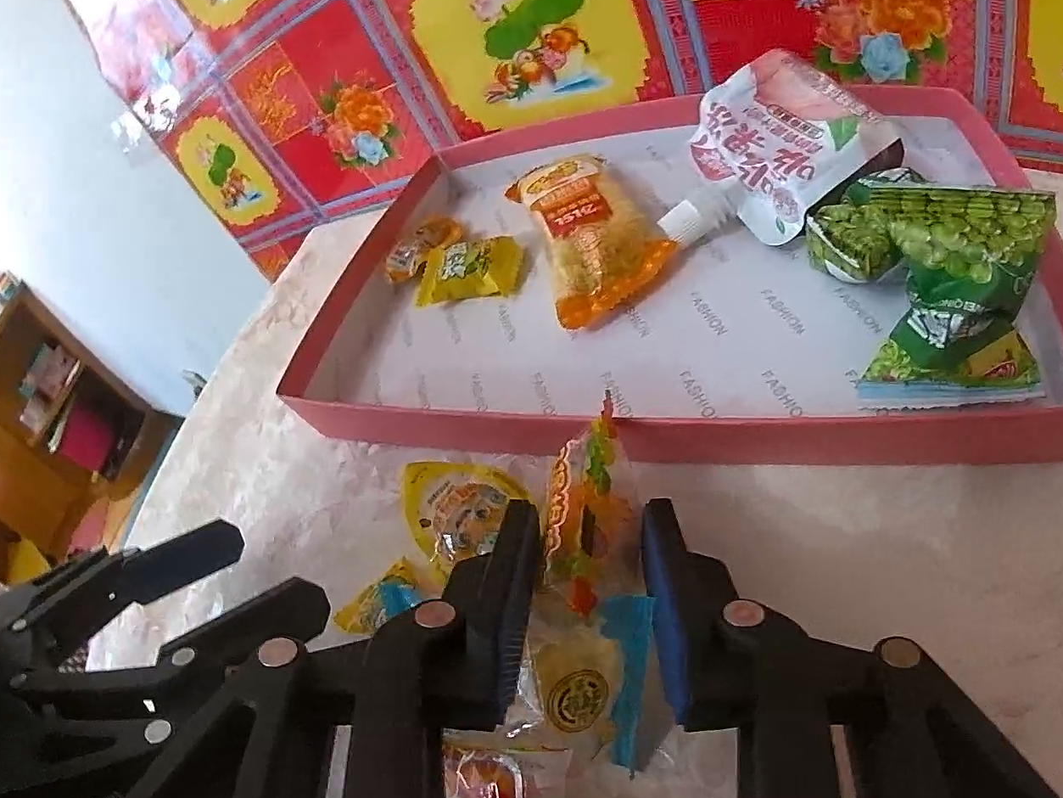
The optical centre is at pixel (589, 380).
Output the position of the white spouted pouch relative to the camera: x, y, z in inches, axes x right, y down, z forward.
(2.8, -3.7, 6.8)
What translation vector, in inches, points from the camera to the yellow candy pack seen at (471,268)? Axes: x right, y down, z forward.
(-2.0, -1.8, 8.2)
